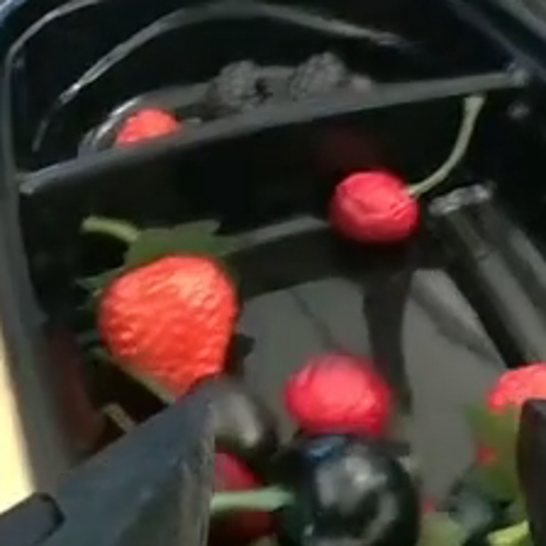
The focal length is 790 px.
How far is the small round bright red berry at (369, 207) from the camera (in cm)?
22.4
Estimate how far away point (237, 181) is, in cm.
22.2
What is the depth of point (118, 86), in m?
0.261
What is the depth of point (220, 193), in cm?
22.2
